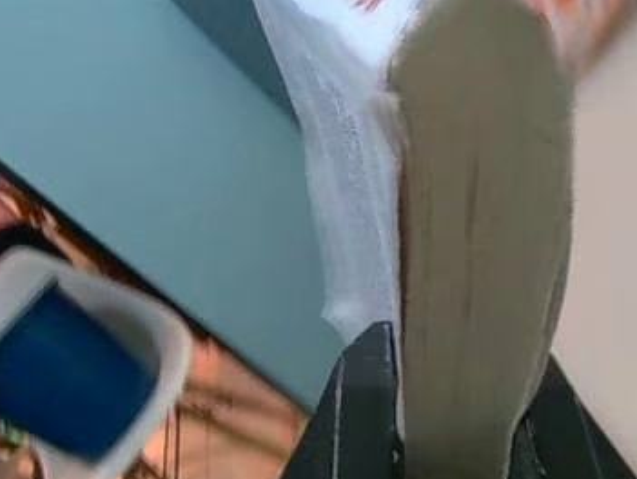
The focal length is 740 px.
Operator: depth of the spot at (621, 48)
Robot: Close to 0.814 metres.
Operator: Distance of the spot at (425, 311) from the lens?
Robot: The camera is 0.065 metres from the spot at (425, 311).
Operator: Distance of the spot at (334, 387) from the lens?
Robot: The depth is 0.077 metres.
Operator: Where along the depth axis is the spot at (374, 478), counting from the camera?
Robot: Roughly 0.066 metres.
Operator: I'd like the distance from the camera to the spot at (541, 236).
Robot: Estimated at 0.063 metres.
